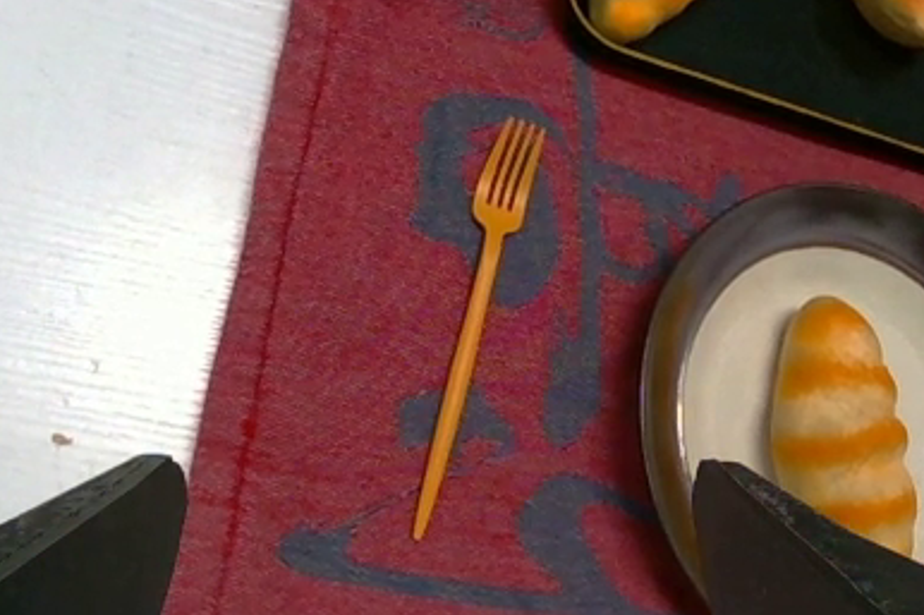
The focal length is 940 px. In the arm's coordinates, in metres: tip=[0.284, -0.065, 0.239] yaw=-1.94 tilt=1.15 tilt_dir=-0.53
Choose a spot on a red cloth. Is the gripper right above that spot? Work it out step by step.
Red cloth: pixel (542, 592)
Where the gripper would land: (258, 547)
Error right in the image ≈ 0.113 m
Error up in the image ≈ -0.015 m
Image right, in the arm's axes = (cos(yaw), sin(yaw)) = (cos(-1.94), sin(-1.94)) = (-0.361, -0.933)
Image up, in the arm's axes = (-sin(yaw), cos(yaw)) = (0.933, -0.361)
Move = error right · image right + error up · image up = 0.113 · (-0.361, -0.933) + (-0.015) · (0.933, -0.361) = (-0.055, -0.100) m
Target = tip + move = (0.284, -0.065) + (-0.055, -0.100) = (0.229, -0.165) m
Distance to move = √((-0.055)² + (-0.100)²) = 0.114 m
Lined up (within 0.02 m)? 0.114 ≥ 0.02, so no
